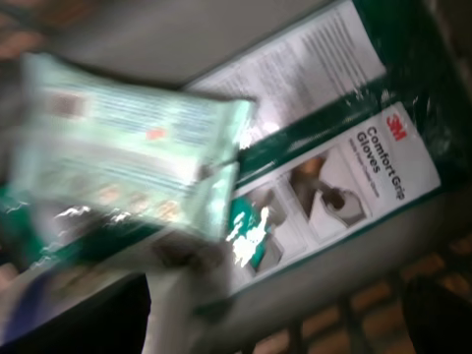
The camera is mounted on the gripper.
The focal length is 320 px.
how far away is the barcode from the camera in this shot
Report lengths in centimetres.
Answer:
18.5
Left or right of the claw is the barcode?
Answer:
left
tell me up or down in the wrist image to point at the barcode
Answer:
up
